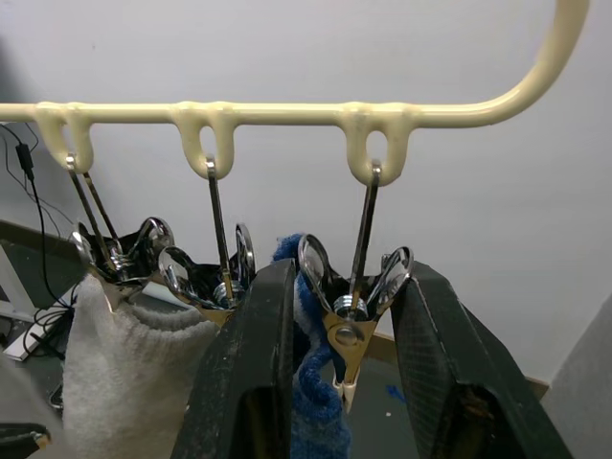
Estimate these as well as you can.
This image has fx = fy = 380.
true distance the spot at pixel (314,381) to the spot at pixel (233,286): 0.036 meters
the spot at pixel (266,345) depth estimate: 0.066 meters
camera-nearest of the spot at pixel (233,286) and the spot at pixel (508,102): the spot at pixel (508,102)
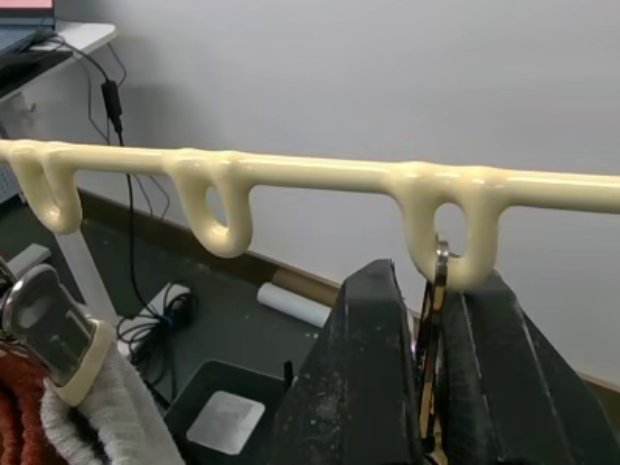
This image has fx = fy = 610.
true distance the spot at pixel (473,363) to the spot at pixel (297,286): 1.198 meters
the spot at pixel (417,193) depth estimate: 0.082 meters
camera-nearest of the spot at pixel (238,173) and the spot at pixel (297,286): the spot at pixel (238,173)
